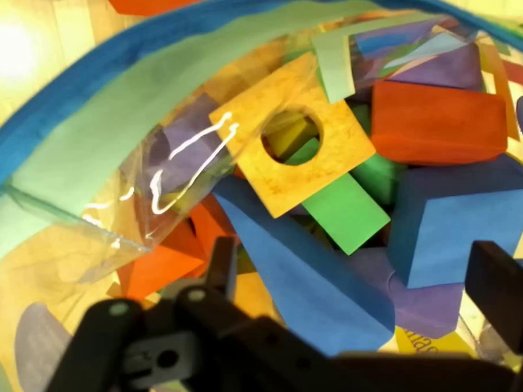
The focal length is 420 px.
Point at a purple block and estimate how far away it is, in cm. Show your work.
Location: (428, 305)
Edges: (353, 269), (457, 317)
Apparent size = sqrt((457 - 353)**2 + (317 - 269)**2) = 115 px
Real size ~ 8.4 cm
Depth = focal length * real size / apparent size = 420 * 8.4 / 115 = 30.7 cm
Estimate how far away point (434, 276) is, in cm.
28.7
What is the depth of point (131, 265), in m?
0.302
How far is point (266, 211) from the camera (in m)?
0.275
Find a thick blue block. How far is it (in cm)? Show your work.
Location: (335, 309)
Edges: (272, 297), (319, 243)
Apparent size = sqrt((319 - 272)**2 + (297 - 243)**2) = 72 px
Real size ~ 4.9 cm
Depth = focal length * real size / apparent size = 420 * 4.9 / 72 = 28.6 cm
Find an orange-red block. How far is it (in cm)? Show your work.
Location: (438, 124)
Edges: (372, 119), (506, 134)
Apparent size = sqrt((506 - 372)**2 + (134 - 119)**2) = 135 px
Real size ~ 8.7 cm
Depth = focal length * real size / apparent size = 420 * 8.7 / 135 = 27.1 cm
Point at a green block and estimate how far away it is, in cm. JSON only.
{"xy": [343, 208], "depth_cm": 27.1}
